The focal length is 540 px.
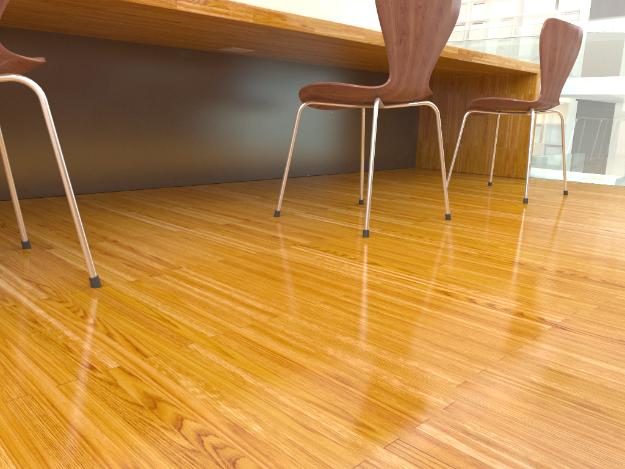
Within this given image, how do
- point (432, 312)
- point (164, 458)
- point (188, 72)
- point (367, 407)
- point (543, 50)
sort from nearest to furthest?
point (164, 458), point (367, 407), point (432, 312), point (543, 50), point (188, 72)

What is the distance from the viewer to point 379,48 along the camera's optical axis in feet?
6.57

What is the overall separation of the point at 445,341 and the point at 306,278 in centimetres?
35

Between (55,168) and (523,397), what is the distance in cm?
178

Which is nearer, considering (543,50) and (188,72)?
(543,50)

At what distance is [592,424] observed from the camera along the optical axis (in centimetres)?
58

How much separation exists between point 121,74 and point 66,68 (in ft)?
0.66

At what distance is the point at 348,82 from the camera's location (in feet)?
9.51

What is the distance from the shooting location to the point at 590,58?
110 inches

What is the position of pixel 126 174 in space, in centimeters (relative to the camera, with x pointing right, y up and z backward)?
(-72, 23, -210)

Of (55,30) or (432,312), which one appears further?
(55,30)

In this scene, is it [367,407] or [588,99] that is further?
[588,99]

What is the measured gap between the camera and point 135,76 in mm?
2061

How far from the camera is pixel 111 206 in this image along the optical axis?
1779 millimetres

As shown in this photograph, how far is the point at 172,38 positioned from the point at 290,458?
1.73 meters

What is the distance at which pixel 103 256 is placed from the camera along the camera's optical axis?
1175mm

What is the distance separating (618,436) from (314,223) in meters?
1.11

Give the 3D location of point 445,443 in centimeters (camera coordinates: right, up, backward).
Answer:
(13, -21, -54)

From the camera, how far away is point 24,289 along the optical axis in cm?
95

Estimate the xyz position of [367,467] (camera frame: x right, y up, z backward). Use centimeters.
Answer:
(5, -21, -49)

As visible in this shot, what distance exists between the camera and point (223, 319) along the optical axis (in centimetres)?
84

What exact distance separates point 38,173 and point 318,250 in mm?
1163

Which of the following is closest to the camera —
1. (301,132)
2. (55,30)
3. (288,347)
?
(288,347)
